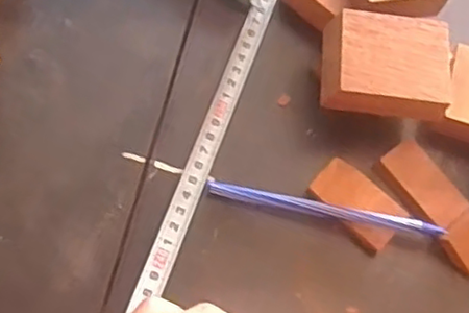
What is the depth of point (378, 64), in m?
0.382
